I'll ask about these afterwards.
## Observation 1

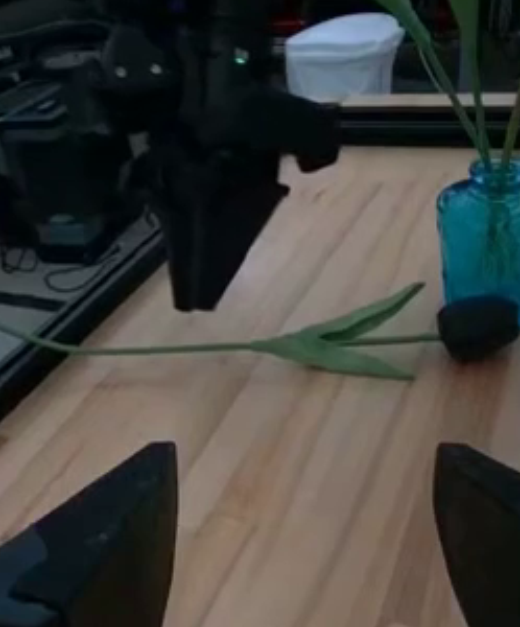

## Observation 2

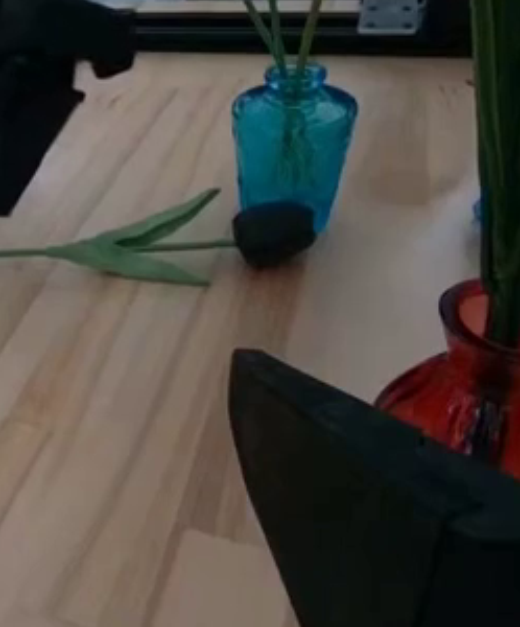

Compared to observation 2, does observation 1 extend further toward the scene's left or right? Left
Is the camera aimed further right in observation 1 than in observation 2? No
